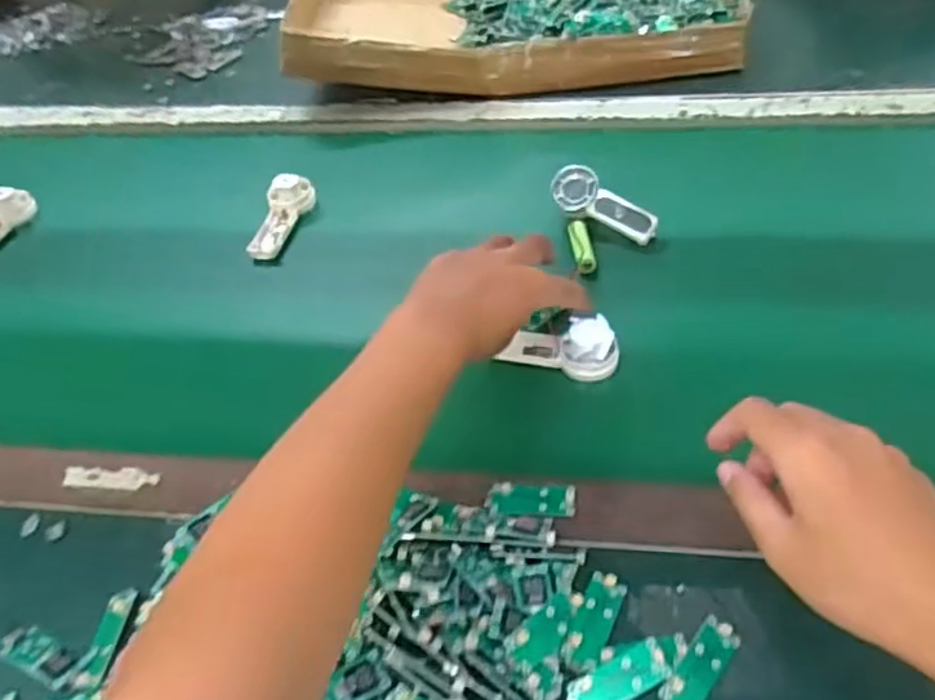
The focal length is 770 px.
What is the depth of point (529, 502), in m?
0.451
